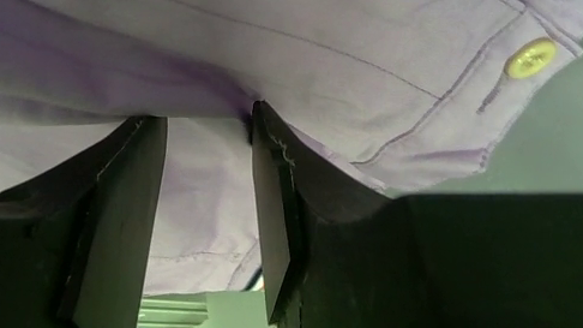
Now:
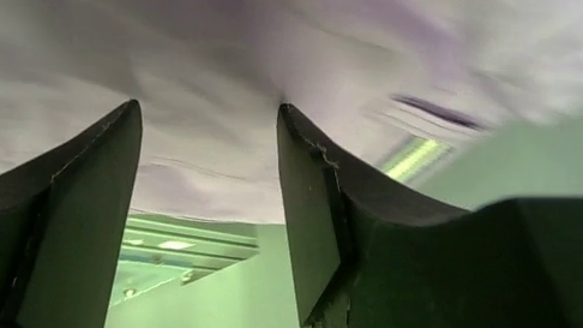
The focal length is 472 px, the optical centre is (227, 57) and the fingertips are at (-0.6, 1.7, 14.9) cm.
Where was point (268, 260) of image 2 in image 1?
[217, 319]
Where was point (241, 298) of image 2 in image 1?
out of view
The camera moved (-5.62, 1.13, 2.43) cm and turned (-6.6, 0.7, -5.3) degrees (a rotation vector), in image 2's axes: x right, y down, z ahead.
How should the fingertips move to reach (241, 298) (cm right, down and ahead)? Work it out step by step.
Match in image 1: out of view, so can't triangulate
Depth ≈ 32.8 cm
Right of the camera ≈ 1.0 cm
Down from the camera ≈ 16.9 cm
From the fingertips = (right, down, depth) - fingertips = (1.0, 16.9, 32.8) - (-0.6, 1.7, 14.9) = (1.6, 15.2, 17.9) cm
Would the fingertips close on that exact spot? no
